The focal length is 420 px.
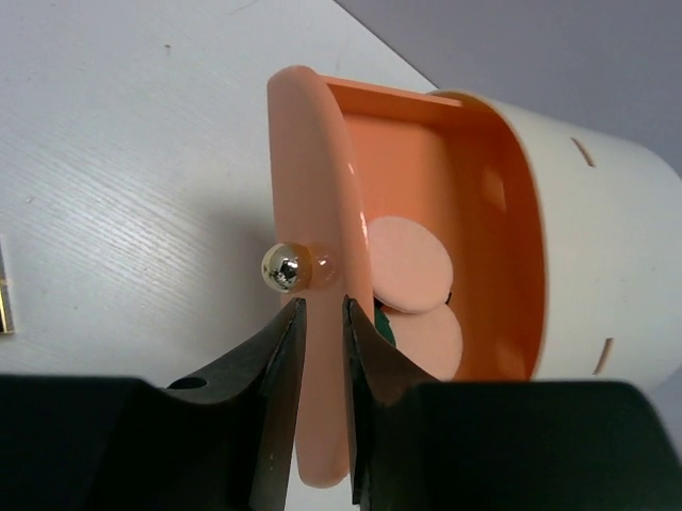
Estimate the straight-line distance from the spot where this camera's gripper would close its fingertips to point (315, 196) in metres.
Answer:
0.05

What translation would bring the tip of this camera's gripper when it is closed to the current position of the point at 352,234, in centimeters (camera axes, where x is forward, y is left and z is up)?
(0.9, -1.0, 2.7)

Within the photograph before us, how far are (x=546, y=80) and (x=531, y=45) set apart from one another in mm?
48

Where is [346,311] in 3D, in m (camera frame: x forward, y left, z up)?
(0.131, -0.002, -0.016)

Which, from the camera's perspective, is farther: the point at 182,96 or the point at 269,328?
the point at 182,96

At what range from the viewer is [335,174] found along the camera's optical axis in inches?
6.45

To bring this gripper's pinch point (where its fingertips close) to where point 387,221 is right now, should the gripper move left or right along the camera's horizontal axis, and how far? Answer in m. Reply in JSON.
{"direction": "right", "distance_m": 0.030}

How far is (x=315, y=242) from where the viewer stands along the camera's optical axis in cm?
18.2

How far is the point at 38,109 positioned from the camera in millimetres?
325

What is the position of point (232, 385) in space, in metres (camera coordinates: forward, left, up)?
(0.074, 0.019, -0.022)

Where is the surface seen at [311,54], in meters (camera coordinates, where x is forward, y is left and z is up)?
(0.441, 0.031, 0.220)

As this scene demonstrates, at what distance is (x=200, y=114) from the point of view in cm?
38.2

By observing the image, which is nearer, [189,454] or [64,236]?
[189,454]

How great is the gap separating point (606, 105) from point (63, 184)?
53.8cm

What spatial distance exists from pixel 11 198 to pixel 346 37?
0.36 meters

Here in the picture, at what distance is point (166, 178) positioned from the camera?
0.36 meters

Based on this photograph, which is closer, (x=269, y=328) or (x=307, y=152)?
(x=269, y=328)

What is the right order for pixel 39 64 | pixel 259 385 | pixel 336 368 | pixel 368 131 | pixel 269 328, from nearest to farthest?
pixel 259 385
pixel 269 328
pixel 336 368
pixel 368 131
pixel 39 64

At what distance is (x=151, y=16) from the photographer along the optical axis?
37.2 cm

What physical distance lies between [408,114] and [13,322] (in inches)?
12.38

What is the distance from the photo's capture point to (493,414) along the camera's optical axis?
0.105ft

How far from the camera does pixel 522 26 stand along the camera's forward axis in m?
0.41

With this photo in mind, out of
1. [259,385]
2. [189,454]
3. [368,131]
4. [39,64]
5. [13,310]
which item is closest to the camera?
[189,454]

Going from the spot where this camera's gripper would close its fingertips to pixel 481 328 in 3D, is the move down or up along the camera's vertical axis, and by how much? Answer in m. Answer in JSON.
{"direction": "down", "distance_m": 0.023}

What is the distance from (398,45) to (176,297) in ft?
1.24

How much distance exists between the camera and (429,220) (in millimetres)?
251

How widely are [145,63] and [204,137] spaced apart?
3.13 inches
